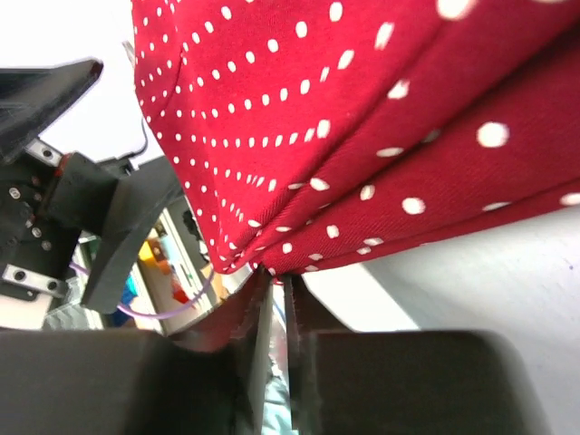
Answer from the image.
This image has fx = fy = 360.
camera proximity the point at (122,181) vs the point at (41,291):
The point at (41,291).
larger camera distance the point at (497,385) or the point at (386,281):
The point at (386,281).
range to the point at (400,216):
3.3 inches.
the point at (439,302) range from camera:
4.0 inches.
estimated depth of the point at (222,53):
4.9 inches.
